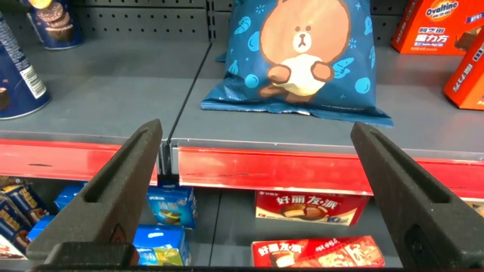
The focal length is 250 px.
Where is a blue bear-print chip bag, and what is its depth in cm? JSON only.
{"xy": [299, 59], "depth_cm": 24.9}
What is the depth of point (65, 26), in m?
0.416
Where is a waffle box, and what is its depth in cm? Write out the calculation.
Pixel: (318, 208)
Opposite edges: (256, 204), (362, 211)
Span in the image = √((362 − 256)² + (211 − 204)²) = 106 px
True span ≈ 25.4 cm
Distance = focal length × true span / span in the image = 250 × 25.4 / 106 = 59.9 cm
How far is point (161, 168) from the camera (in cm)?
26.0
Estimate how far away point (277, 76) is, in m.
0.255
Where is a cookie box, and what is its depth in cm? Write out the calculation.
Pixel: (328, 252)
Opposite edges: (252, 251), (380, 251)
Span in the image = 380 − 252 = 128 px
True span ≈ 24.2 cm
Distance = focal length × true span / span in the image = 250 × 24.2 / 128 = 47.3 cm
